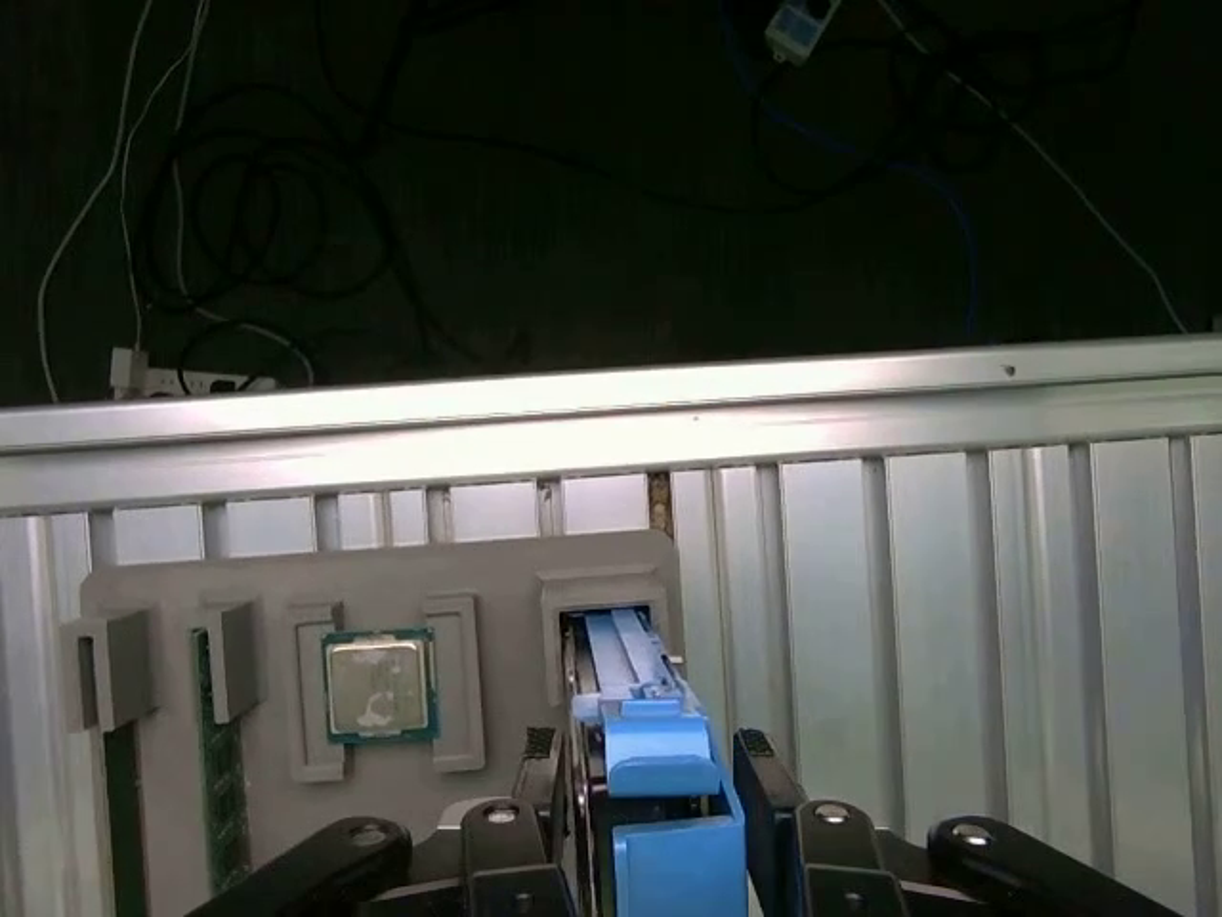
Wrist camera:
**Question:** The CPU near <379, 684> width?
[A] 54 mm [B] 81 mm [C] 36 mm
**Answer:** C

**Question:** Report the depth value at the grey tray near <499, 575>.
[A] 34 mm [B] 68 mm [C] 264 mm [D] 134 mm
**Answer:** C

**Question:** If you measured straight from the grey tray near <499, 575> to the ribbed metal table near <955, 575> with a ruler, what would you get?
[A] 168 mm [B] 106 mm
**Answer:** A

